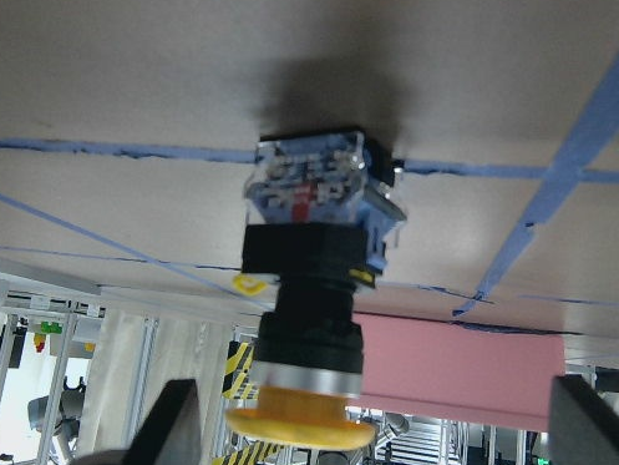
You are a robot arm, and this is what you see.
what is distance of the button at (309, 303) to the camera
A rough figure will do. Write numbers in words. Six inches.
is the spot at pixel (31, 72) more distant from the lens than the spot at pixel (564, 294)
(Y/N) N.
In terms of depth, which comes first from the camera: the spot at pixel (292, 258) or the spot at pixel (547, 201)? The spot at pixel (292, 258).
